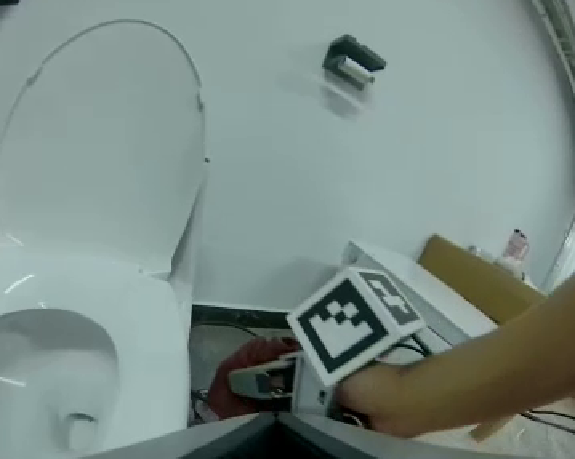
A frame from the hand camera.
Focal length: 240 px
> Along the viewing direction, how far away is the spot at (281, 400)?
About 0.184m.
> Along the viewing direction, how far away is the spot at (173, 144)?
About 0.383m.
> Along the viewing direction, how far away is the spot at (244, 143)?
About 0.767m.
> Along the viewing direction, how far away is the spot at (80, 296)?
About 0.256m.
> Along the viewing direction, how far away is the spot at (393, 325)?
About 0.142m.
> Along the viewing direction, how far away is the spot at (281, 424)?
About 0.078m.
